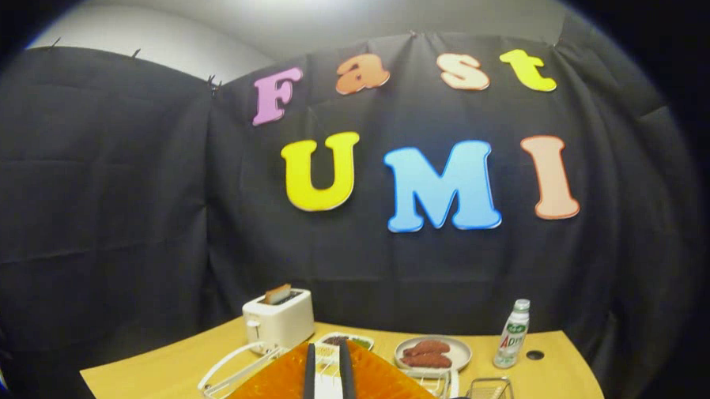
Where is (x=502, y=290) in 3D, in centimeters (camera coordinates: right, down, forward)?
(46.0, 28.9, 65.2)

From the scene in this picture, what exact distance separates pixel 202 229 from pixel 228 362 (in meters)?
0.749

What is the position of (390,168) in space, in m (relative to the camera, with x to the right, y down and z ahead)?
(0.119, -0.119, 0.851)

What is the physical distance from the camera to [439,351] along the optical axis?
1.750 ft

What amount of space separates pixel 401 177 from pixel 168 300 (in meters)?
1.057

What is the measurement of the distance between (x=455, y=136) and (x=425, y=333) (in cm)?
73.3

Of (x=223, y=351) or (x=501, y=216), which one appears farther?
(x=501, y=216)

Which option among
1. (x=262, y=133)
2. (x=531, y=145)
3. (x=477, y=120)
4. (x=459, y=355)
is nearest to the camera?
(x=459, y=355)

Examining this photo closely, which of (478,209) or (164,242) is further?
(164,242)

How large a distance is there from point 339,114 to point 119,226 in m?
0.971

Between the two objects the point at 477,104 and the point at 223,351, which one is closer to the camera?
the point at 223,351

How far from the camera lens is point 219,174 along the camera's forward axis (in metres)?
1.067

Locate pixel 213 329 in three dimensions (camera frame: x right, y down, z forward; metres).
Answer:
(-0.478, 0.495, 0.677)

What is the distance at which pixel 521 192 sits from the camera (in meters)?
0.692

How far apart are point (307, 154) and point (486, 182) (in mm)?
638

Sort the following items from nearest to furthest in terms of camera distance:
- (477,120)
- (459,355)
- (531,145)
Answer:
(459,355), (531,145), (477,120)

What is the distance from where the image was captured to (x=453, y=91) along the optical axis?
2.716 feet

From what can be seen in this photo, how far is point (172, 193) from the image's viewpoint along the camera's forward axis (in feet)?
2.980

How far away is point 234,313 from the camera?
0.949 meters

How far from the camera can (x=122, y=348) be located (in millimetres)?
497

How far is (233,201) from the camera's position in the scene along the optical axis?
40.08 inches

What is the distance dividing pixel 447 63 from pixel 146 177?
51.17 inches

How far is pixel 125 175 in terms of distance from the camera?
706 millimetres
